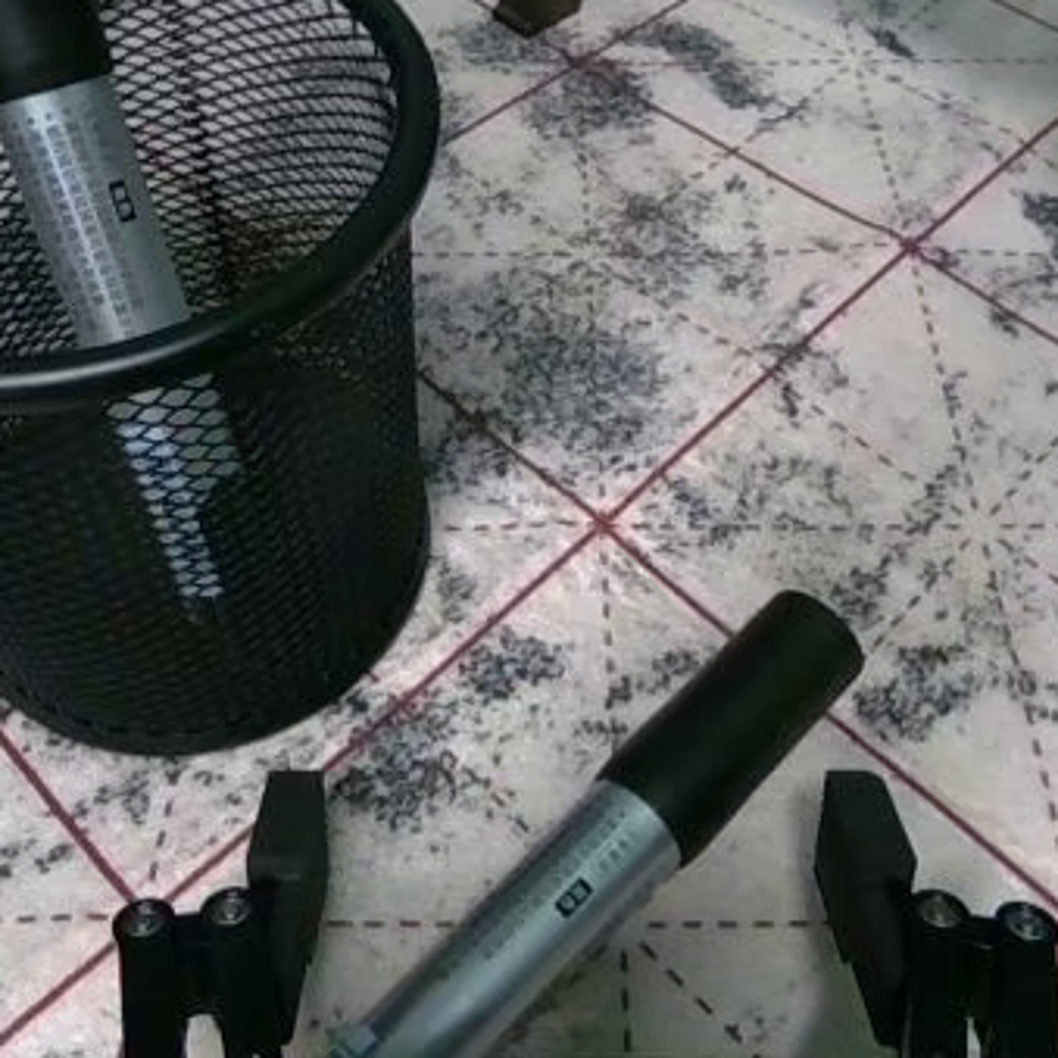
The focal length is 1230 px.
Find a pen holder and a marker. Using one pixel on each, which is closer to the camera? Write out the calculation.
Pen holder: pixel (117, 482), depth ≈ 14.3 cm
Marker: pixel (616, 847), depth ≈ 17.6 cm
Depths: 14.3 < 17.6
Closer to the camera: pen holder
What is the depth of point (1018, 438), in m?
0.24
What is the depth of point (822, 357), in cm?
25.1
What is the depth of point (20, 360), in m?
0.12
